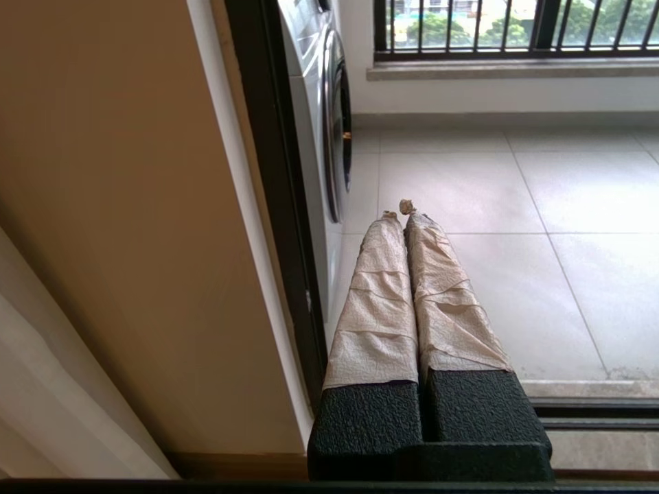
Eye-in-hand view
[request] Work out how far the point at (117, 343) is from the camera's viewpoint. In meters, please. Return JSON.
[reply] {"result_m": 0.77}
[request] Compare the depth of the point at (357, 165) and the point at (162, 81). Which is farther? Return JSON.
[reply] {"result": "point at (357, 165)"}
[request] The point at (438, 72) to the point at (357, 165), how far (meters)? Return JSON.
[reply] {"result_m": 0.67}
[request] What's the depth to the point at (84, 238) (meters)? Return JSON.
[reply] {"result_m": 0.60}
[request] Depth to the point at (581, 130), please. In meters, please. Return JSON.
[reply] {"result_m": 2.24}
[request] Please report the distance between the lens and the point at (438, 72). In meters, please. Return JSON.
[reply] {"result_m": 2.23}
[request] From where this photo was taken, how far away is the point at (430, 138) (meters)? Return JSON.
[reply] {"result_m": 2.25}
